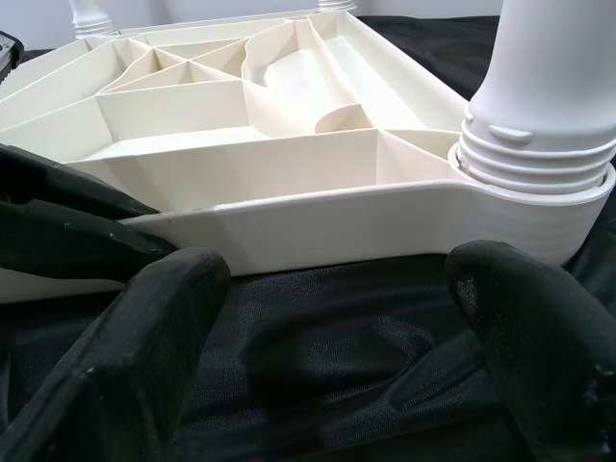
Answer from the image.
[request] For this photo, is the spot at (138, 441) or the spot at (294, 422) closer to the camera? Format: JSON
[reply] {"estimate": "spot at (138, 441)"}
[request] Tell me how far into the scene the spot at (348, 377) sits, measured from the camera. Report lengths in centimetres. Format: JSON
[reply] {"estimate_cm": 12.0}
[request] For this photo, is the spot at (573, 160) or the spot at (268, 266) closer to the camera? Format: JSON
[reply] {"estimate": "spot at (573, 160)"}
